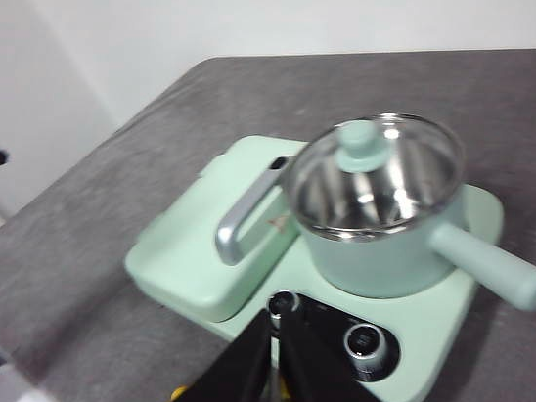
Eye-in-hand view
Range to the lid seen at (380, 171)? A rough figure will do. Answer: ~39 centimeters
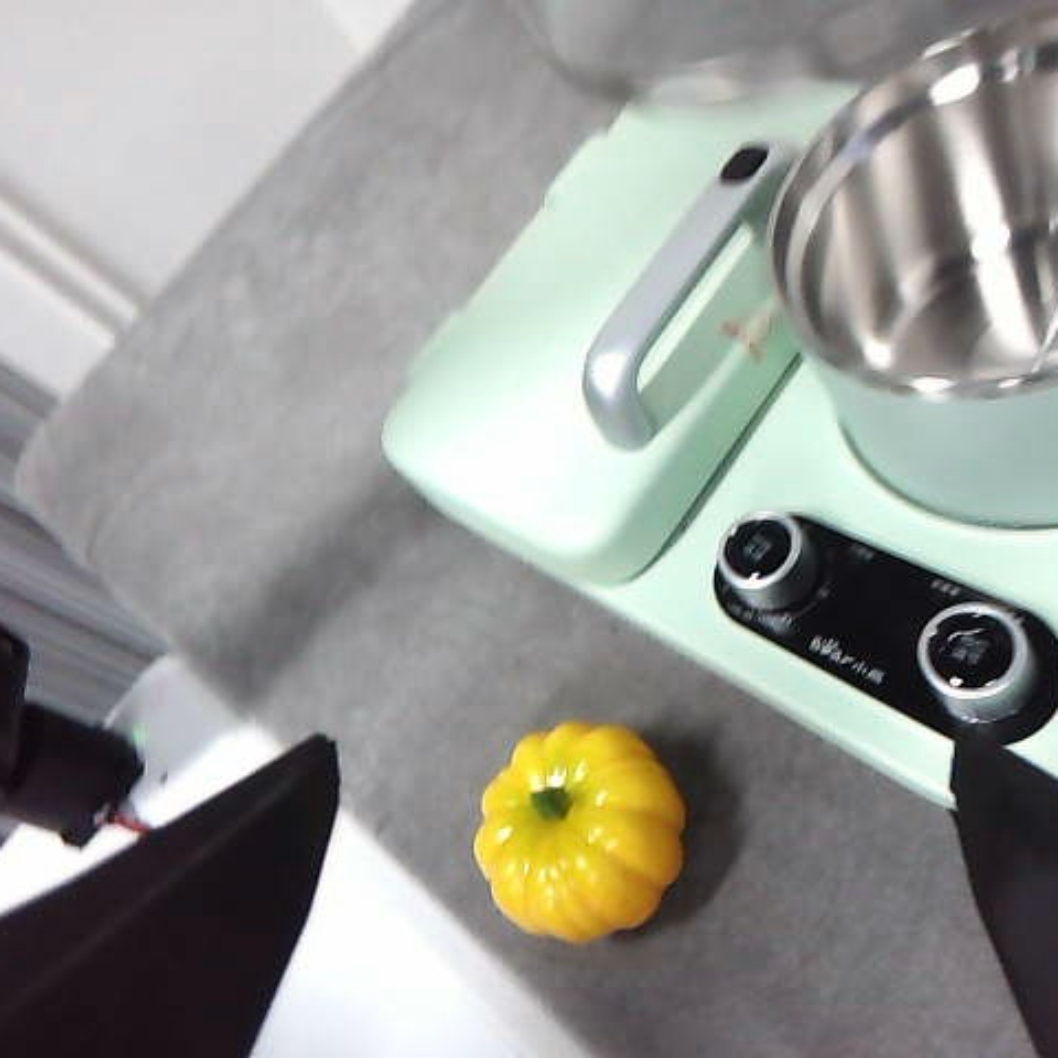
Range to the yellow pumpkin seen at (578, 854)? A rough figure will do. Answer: ~36 centimeters
